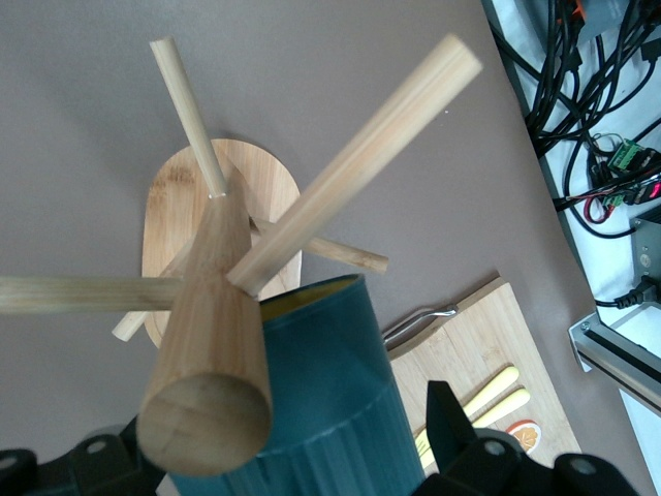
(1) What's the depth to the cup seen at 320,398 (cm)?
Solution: 11.9 centimetres.
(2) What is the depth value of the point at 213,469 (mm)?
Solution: 78 millimetres.
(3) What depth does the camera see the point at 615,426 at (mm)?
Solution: 569 millimetres.
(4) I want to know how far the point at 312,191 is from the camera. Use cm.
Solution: 9.8 centimetres.
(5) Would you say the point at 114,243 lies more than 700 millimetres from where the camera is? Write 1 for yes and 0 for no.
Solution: 0
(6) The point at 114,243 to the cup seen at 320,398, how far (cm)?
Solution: 28.7 centimetres.
